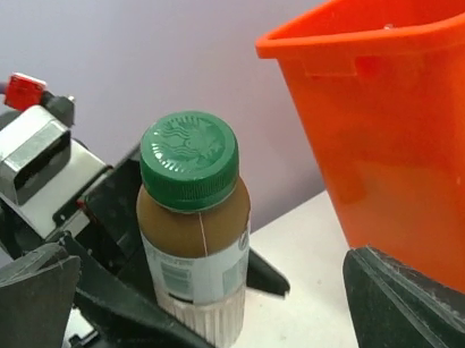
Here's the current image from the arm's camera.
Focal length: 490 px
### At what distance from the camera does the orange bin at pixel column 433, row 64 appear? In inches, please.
17.0 in

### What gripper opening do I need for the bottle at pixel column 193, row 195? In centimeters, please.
4.8 cm

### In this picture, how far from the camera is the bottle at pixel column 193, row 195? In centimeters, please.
19.0 cm

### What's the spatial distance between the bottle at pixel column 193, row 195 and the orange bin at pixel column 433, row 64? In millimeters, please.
334 mm

